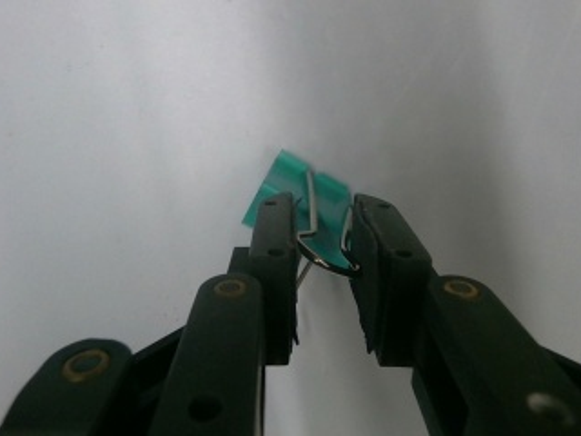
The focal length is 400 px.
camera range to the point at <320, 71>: 0.14 meters.
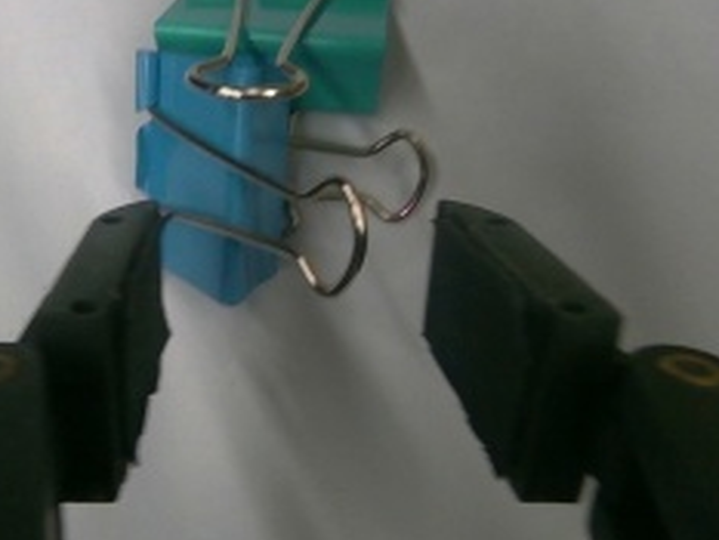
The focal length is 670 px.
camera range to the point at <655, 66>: 0.14 meters.
